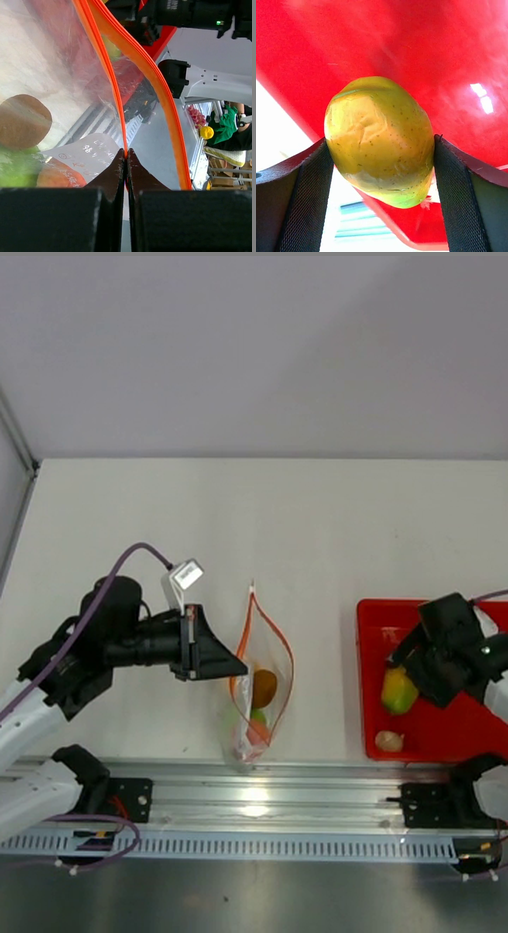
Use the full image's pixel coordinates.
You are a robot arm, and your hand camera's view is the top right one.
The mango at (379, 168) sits 12cm from the camera.
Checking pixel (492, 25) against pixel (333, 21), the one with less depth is pixel (492, 25).
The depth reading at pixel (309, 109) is 18cm.
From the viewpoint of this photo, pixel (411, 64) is 18cm away.
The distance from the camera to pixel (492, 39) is 15cm.
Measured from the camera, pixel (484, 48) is 15cm away.
